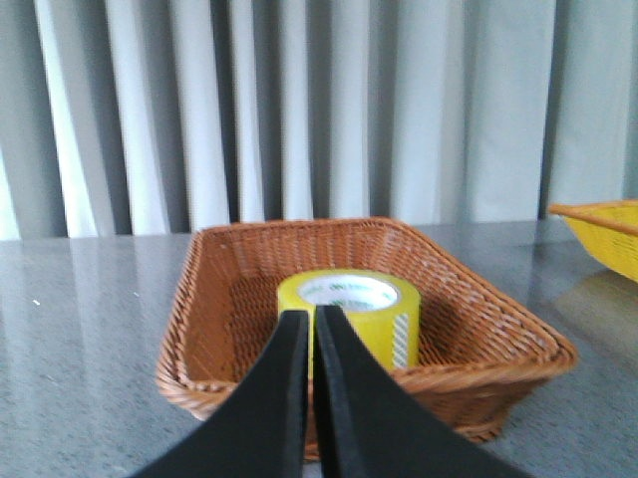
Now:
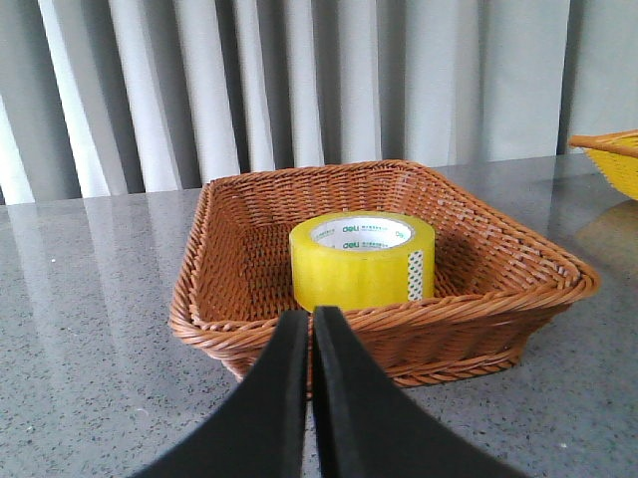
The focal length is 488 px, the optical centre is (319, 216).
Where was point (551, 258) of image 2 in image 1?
[532, 329]
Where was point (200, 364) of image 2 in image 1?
[183, 423]
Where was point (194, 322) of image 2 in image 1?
[181, 380]
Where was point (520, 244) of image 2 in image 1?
[502, 313]
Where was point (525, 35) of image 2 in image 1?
[509, 105]
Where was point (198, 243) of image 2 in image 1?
[187, 295]
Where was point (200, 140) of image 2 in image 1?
[192, 186]
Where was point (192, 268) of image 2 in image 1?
[180, 321]
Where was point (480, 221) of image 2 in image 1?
[464, 286]
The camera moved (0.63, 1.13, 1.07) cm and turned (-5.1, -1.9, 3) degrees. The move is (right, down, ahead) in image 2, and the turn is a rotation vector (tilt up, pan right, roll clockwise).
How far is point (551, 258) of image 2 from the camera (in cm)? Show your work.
Match in image 1: (532, 329)
Lens distortion: small
Without the rotation = (532, 329) rotated by (5.1, 1.9, -3) degrees = (553, 274)
Shift in y = 274 − 258 = 16 px
Pixels from centre = 274 − 216 = 58 px
Depth = (focal length × move down − pixels from centre × move ahead) ÷ shift = (488 × 1.13 − 58 × 1.07) ÷ 16 = (551.44 − 62.06) ÷ 16 = 489.38 ÷ 16 = 30.6 cm
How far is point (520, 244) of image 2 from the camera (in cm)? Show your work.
Match in image 1: (502, 313)
Lens distortion: small
Without the rotation = (502, 313) rotated by (5.1, 1.9, -3) degrees = (522, 259)
Shift in y = 259 − 244 = 15 px
Pixels from centre = 259 − 216 = 43 px
Depth = (focal length × move down − pixels from centre × move ahead) ÷ shift = (488 × 1.13 − 43 × 1.07) ÷ 15 = (551.44 − 46.01) ÷ 15 = 505.43 ÷ 15 = 33.7 cm
